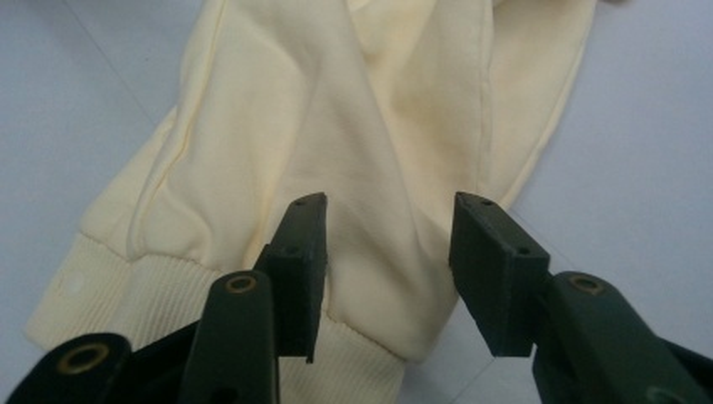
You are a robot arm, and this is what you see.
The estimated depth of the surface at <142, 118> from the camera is 0.17 metres.
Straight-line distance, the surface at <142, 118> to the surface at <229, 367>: 0.16 metres.
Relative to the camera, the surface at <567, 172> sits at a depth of 0.16 metres.
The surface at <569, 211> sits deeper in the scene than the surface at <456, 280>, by 0.05 metres.
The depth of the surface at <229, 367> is 0.05 metres.
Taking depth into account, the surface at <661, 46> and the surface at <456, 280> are 0.19 metres apart.
